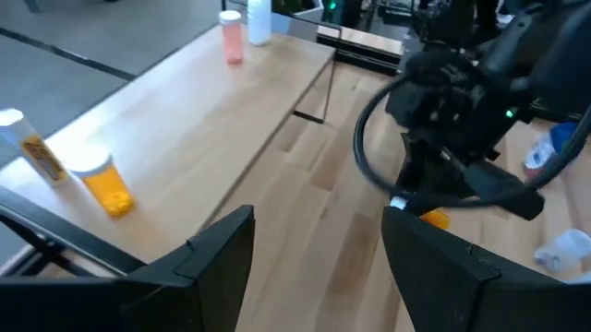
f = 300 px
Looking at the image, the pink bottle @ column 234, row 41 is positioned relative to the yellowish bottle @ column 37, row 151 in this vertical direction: up.
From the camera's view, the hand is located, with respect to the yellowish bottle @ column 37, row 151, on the right.
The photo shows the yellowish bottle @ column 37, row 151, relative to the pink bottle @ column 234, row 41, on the left.
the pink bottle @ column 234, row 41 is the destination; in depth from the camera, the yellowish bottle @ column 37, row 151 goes farther
